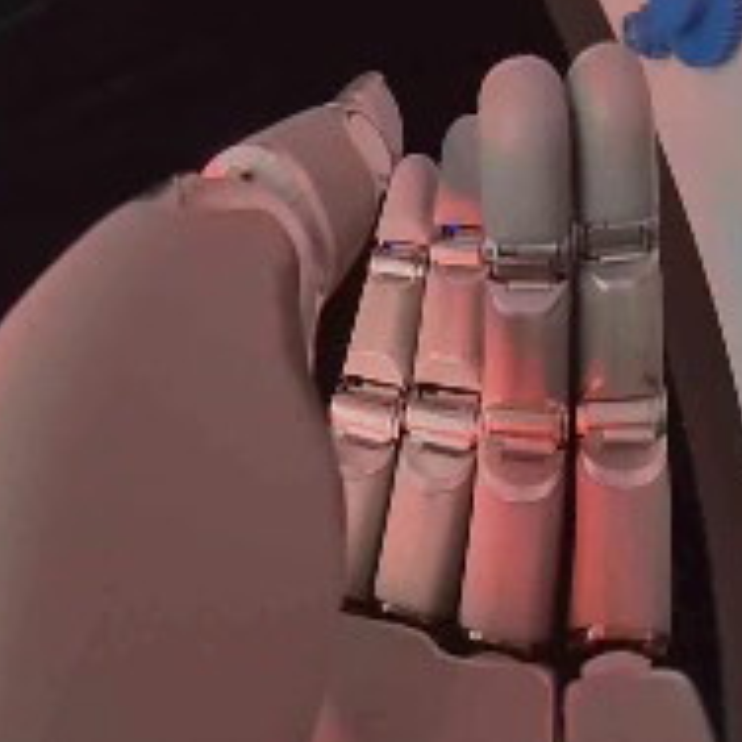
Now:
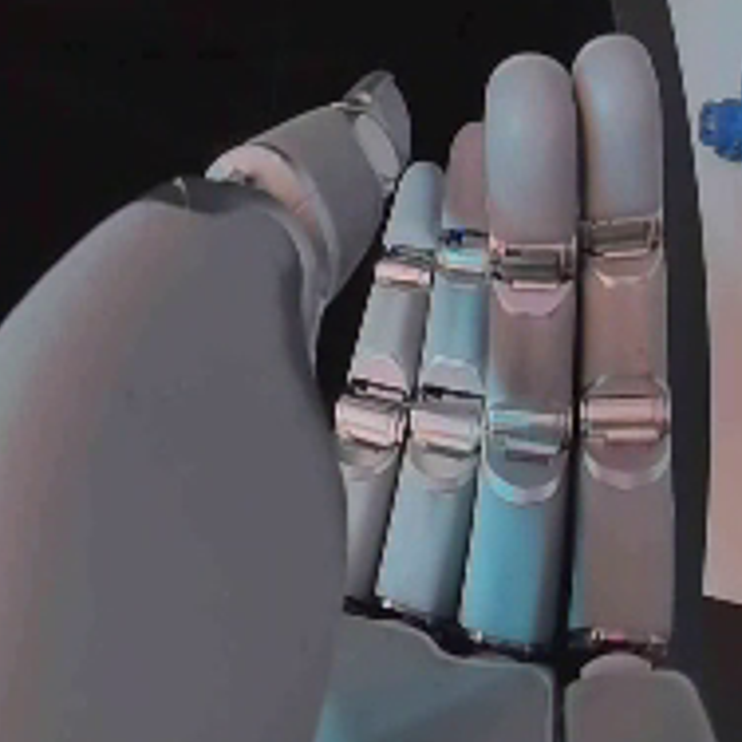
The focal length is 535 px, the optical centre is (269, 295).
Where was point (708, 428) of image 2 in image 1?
[713, 315]
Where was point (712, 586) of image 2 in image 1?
out of view
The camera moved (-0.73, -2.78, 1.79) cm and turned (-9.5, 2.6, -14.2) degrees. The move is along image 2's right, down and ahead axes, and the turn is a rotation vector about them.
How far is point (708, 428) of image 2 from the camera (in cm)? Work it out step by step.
In image 1: (713, 315)
Lens distortion: too large to triangulate
Depth by eye ≈ 19.2 cm
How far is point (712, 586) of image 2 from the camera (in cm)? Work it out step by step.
In image 1: out of view, so can't triangulate
Depth by eye ≈ 17.0 cm
